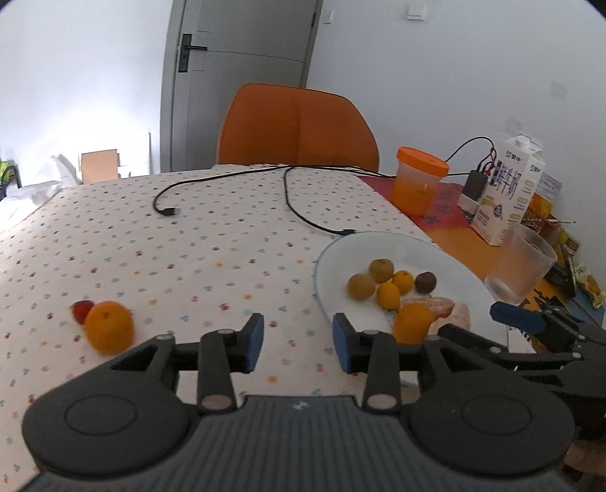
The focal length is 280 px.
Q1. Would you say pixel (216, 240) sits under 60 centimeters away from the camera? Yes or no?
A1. Yes

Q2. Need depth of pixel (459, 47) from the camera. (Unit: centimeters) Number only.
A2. 67.1

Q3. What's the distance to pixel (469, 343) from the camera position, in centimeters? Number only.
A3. 15.2

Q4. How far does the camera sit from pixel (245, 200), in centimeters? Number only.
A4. 41.9

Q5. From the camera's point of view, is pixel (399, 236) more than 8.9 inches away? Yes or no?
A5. Yes

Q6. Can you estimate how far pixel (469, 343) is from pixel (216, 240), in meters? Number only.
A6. 0.280

